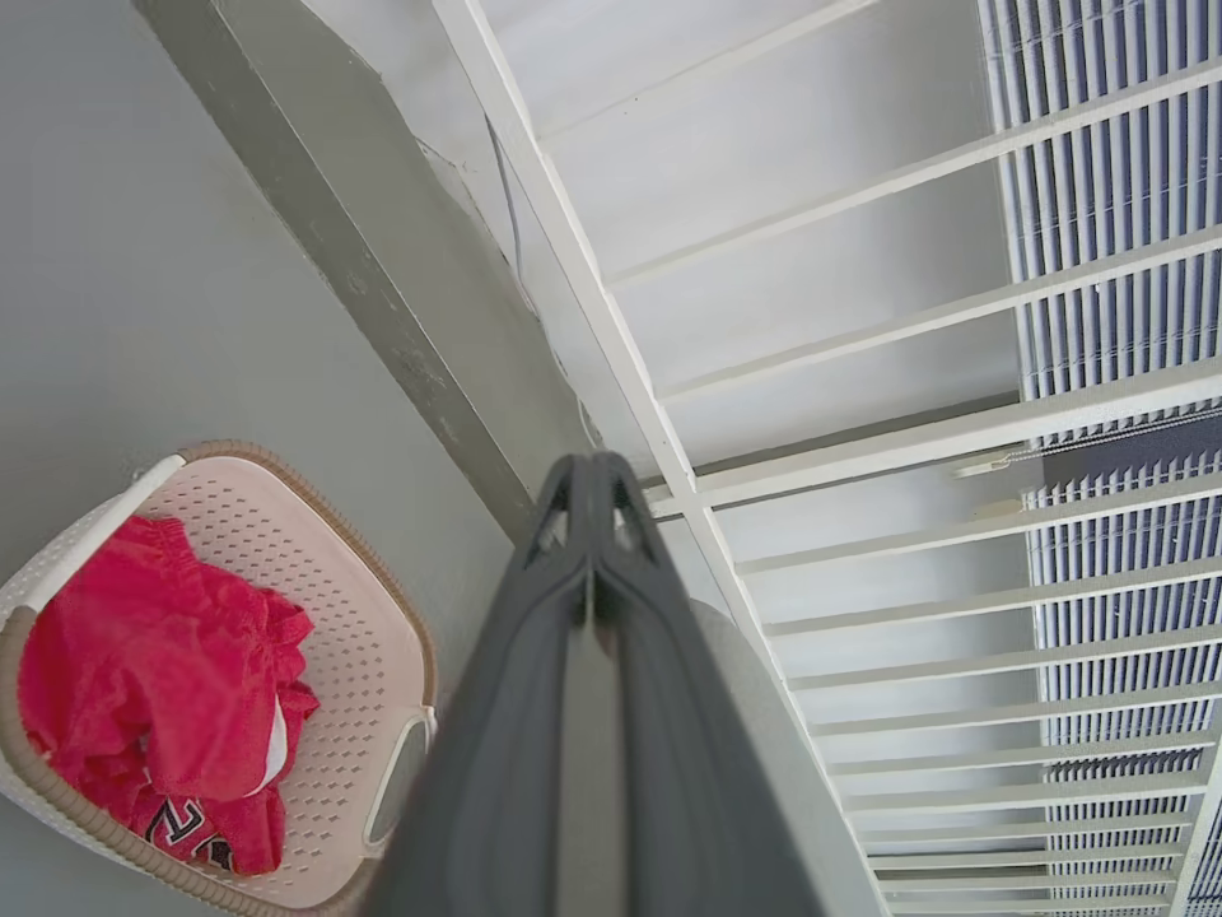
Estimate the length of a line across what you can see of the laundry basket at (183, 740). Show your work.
Real span ≈ 24.4 cm
Opposite edges: (89, 848), (359, 540)
Apparent span = √((359 - 89)² + (848 - 540)²) = 410 px
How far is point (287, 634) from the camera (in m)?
0.497
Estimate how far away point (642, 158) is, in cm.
94.0
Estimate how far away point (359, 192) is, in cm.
71.1
